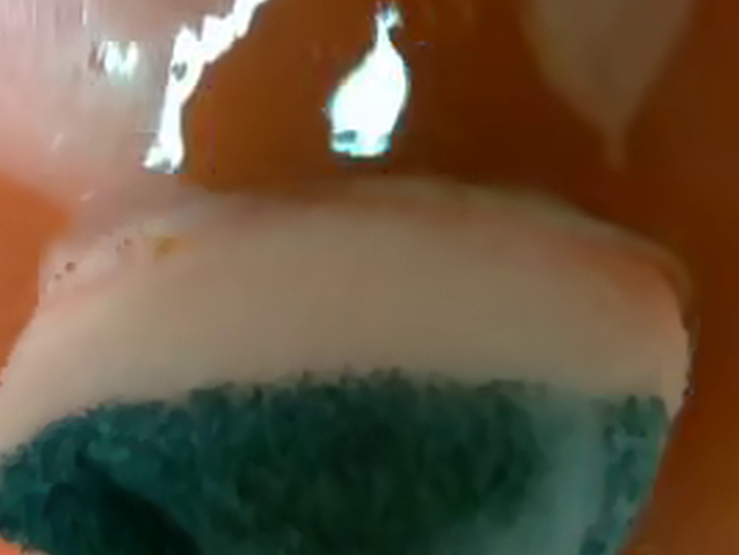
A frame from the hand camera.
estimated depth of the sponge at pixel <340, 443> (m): 0.069
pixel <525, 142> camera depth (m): 0.074
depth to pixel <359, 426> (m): 0.069
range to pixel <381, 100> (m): 0.074
